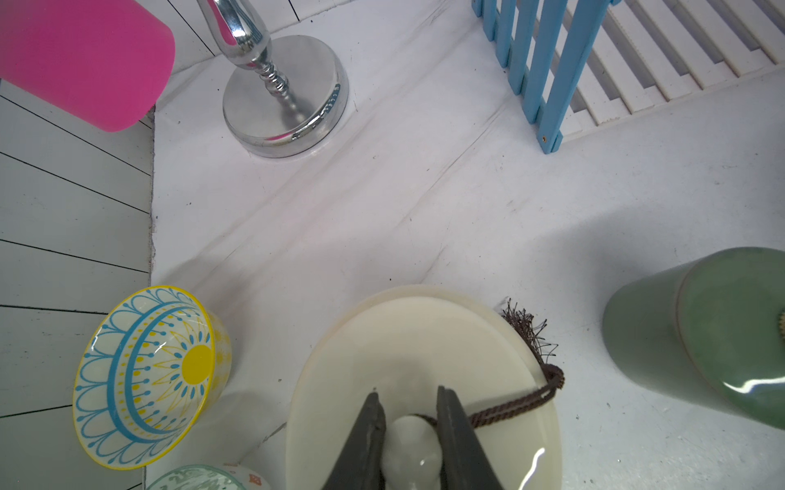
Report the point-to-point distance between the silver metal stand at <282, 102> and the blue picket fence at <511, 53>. That's roughly 244 mm.
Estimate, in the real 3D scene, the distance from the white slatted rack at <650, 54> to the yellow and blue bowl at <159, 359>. Somewhere around 525 mm.
